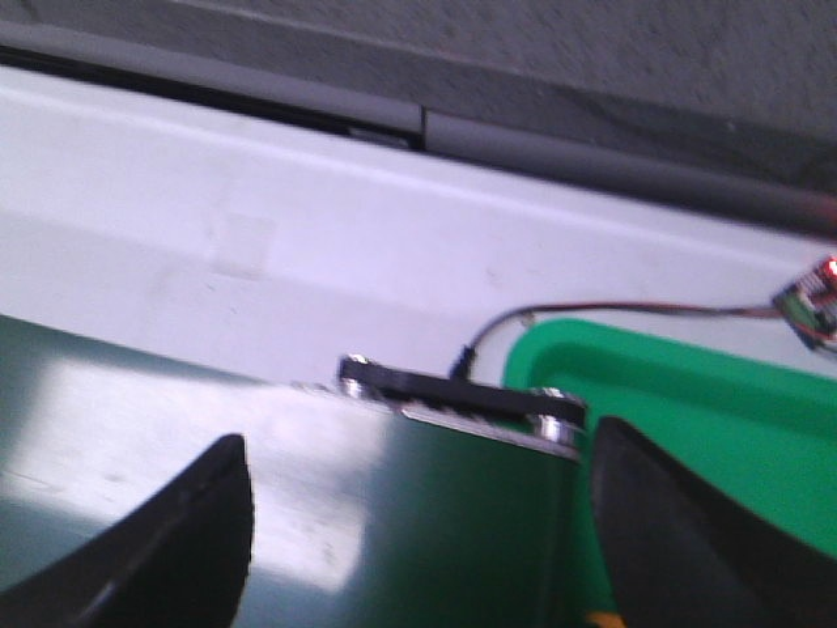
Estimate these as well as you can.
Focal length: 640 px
<question>how much further forward from fingertips to the bright green tray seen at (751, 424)
(Unit: cm) Leave out the unit.</question>
<answer>17.7</answer>
<question>How far is the bright green tray laterally from where the fingertips are in cm? Leave out the unit. Count right as positive.</question>
<answer>16.4</answer>
